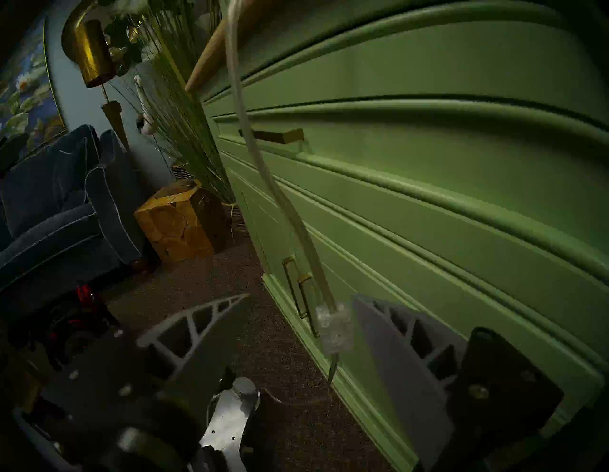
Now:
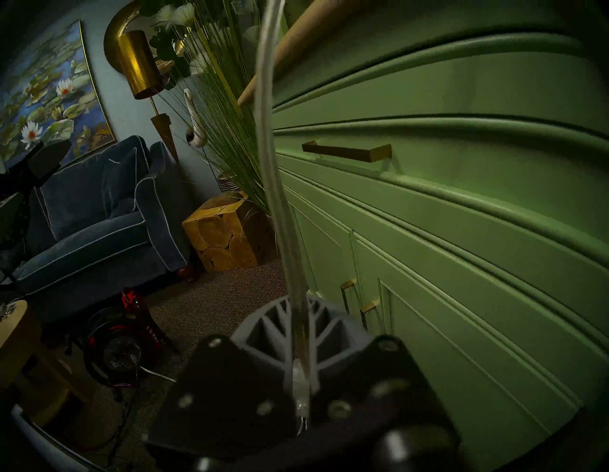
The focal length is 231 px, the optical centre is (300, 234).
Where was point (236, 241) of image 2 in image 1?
[191, 229]
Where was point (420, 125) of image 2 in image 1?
[315, 111]
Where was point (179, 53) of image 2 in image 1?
[132, 40]
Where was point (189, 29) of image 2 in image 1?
[142, 17]
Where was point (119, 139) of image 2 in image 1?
[70, 129]
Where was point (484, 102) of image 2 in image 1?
[350, 88]
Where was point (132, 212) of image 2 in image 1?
[83, 204]
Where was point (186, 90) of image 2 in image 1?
[136, 77]
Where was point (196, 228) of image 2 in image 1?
[149, 218]
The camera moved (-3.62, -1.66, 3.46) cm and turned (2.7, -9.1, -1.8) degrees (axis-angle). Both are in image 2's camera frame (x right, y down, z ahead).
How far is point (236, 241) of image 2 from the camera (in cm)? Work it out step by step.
In image 1: (191, 229)
Lens distortion: small
With the camera's turn undone = (191, 229) rotated by (-2.7, 9.1, 1.8) degrees = (233, 237)
Shift in y = 237 − 241 = -4 px, too small to triangulate
Depth by eye ≈ 125.3 cm
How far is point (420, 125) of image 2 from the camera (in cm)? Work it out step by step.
In image 1: (315, 111)
Lens distortion: too large to triangulate
Depth by eye ≈ 14.3 cm
